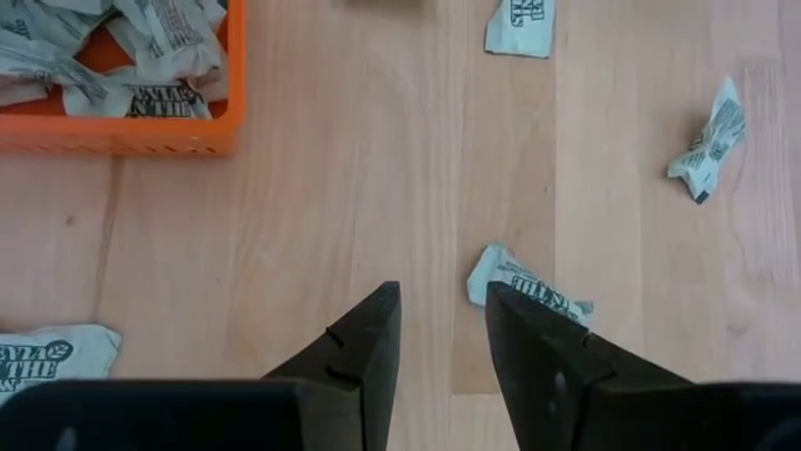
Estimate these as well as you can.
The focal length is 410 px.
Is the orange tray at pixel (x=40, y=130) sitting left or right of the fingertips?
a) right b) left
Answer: b
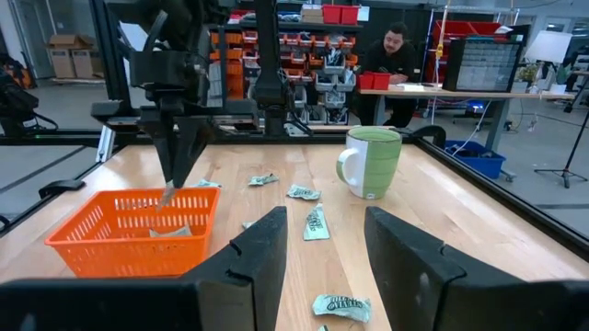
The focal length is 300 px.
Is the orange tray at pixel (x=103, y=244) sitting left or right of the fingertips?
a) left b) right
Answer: a
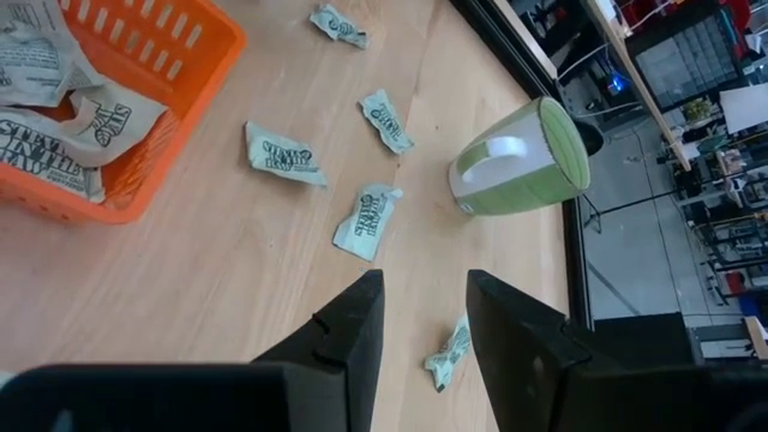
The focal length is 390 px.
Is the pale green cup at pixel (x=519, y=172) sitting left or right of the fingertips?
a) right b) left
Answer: a
